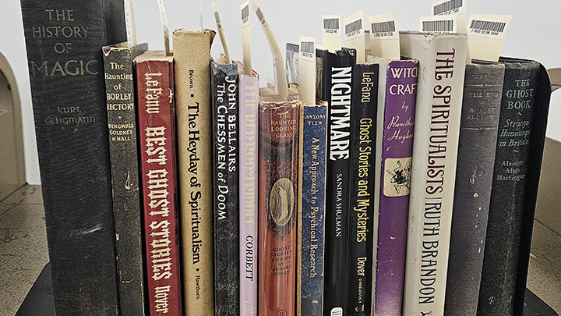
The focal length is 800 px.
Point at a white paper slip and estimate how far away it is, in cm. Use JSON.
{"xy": [307, 70], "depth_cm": 67.7}
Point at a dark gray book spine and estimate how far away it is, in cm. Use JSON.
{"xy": [533, 182], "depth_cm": 69.3}
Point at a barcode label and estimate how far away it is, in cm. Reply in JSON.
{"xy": [488, 26], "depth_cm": 69.0}
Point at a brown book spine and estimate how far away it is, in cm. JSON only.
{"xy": [277, 207], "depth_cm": 66.5}
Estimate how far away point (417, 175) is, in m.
0.681
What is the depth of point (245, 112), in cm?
64.8
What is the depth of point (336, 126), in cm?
66.6
